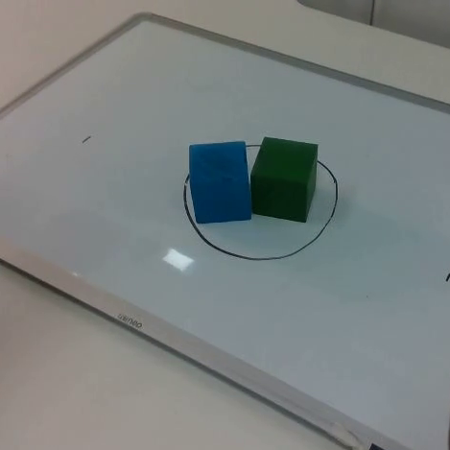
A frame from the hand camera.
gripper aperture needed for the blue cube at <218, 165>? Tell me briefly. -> Something like 4.8 cm.
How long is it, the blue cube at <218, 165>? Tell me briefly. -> My estimate is 6.8 cm.
